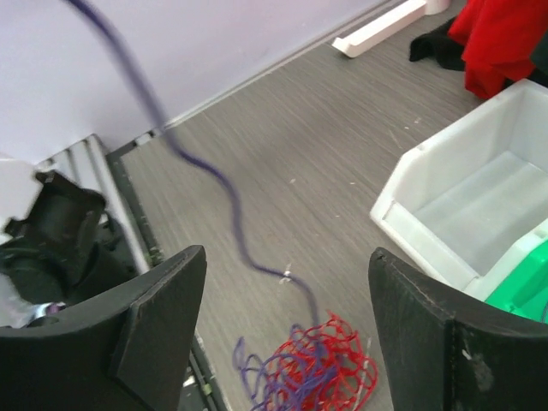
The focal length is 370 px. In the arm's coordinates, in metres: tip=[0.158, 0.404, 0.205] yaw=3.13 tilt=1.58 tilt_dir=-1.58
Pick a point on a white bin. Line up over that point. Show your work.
White bin: at (509, 173)
Spot straight below the gripper: (343, 385)
Offset right in the image ~ 0.184 m
Offset up in the image ~ 0.182 m
Image right, in the arm's axes = (cos(yaw), sin(yaw)) = (cos(3.13), sin(3.13)) = (-1.000, 0.012)
Image up, in the arm's axes = (-sin(yaw), cos(yaw)) = (-0.012, -1.000)
Move = offset right * image right + offset up * image up = 0.184 * (-1.000, 0.012) + 0.182 * (-0.012, -1.000) = (-0.186, -0.180) m
Goal = tip + move = (0.158, 0.404) + (-0.186, -0.180) = (-0.028, 0.224) m
Distance to move = sqrt((-0.186)**2 + (-0.180)**2) = 0.259 m
Lined up before moving (within 0.02 m)? 0.259 >= 0.02, so no
